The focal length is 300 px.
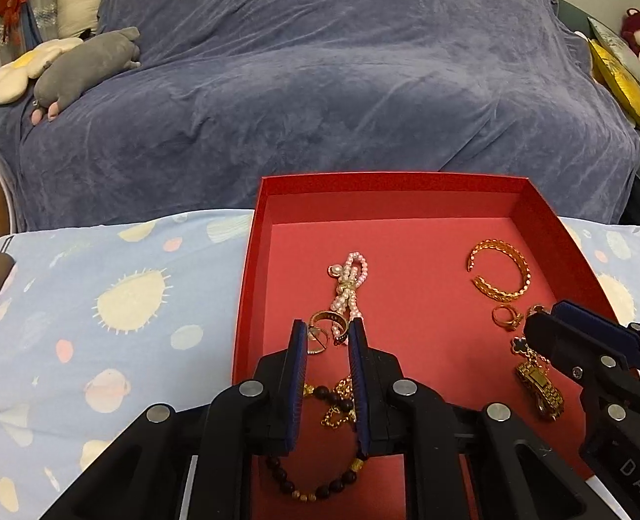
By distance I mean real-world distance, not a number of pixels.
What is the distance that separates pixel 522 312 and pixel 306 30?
3.098ft

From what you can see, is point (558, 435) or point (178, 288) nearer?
point (558, 435)

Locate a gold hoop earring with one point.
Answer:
[328, 320]

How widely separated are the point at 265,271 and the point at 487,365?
0.17 m

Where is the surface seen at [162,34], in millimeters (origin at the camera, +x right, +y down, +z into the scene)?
(-606, -847, 807)

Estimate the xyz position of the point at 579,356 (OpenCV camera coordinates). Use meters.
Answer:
(0.097, 0.037, 0.080)

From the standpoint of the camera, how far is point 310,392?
166mm

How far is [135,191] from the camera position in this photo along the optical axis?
0.67m

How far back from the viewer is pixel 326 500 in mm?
124

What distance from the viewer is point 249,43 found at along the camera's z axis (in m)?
0.75

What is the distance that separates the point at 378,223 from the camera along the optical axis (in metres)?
0.26

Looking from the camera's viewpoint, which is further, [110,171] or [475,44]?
[475,44]

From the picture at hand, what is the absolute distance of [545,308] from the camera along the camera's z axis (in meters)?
0.19

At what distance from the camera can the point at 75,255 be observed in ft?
0.78

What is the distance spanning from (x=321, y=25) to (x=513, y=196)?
846 mm

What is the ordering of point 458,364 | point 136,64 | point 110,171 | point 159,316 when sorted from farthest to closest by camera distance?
point 136,64, point 110,171, point 159,316, point 458,364

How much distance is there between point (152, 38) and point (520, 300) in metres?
1.34

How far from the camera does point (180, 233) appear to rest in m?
0.25
